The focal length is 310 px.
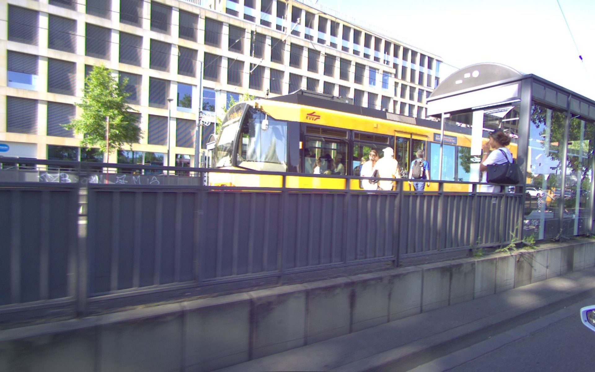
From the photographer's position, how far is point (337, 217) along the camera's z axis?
9.67ft

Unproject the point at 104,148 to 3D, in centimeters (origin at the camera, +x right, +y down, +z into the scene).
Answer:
(-1911, -372, 2984)

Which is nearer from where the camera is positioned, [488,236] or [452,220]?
[452,220]

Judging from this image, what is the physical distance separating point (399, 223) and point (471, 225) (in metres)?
1.43

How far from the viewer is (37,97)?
88.4 ft

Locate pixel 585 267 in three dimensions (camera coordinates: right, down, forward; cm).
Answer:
(515, 137, 550)

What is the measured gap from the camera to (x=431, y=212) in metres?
3.67

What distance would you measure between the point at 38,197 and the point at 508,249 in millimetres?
5322

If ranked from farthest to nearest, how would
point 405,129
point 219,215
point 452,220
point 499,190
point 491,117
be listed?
point 405,129 > point 491,117 > point 499,190 > point 452,220 > point 219,215

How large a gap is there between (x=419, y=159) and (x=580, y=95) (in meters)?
3.43

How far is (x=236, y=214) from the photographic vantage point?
2.43 meters

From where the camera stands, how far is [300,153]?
804cm

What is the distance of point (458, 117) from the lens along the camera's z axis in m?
6.83

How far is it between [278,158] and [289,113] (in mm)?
1162

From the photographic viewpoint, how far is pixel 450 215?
387 centimetres

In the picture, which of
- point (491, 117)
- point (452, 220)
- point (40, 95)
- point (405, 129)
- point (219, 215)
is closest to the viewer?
point (219, 215)

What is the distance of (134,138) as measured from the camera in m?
26.5

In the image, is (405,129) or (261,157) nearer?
(261,157)

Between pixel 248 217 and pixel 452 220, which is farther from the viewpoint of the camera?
pixel 452 220

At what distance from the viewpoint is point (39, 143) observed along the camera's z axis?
2712 centimetres

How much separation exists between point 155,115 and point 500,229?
33.8m

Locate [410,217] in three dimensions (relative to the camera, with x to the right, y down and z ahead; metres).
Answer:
(1.25, 0.31, 3.46)

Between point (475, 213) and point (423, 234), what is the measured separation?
1.02 meters
